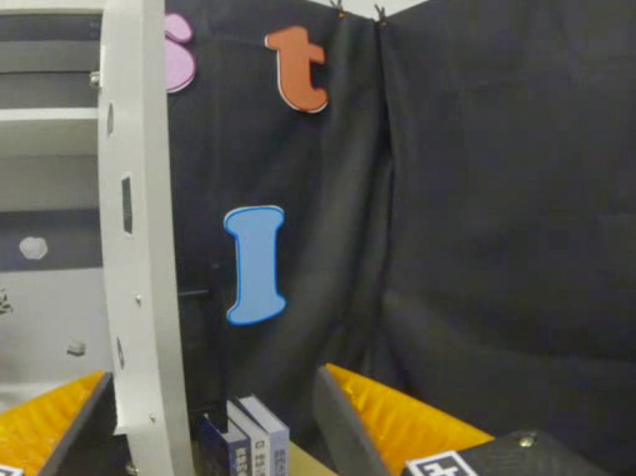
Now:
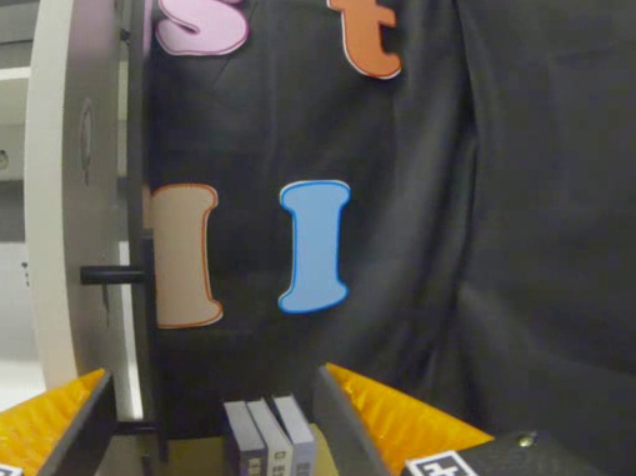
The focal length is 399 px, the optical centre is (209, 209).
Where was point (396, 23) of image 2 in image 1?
[325, 59]
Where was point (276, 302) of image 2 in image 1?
[225, 316]
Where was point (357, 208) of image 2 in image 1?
[291, 229]
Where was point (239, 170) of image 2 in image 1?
[189, 198]
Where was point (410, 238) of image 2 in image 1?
[338, 252]
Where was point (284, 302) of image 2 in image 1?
[231, 316]
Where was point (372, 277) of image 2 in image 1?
[306, 290]
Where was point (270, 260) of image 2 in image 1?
[217, 279]
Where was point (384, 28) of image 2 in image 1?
[313, 64]
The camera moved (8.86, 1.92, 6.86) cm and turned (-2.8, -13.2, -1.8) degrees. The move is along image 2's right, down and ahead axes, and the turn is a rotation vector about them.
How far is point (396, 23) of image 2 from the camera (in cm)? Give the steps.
Same point in image 1: (325, 59)
Lens distortion: too large to triangulate
Depth by eye: about 78.8 cm
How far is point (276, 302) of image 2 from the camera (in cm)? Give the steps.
Same point in image 1: (225, 316)
Lens distortion: too large to triangulate
Depth by eye: about 78.3 cm
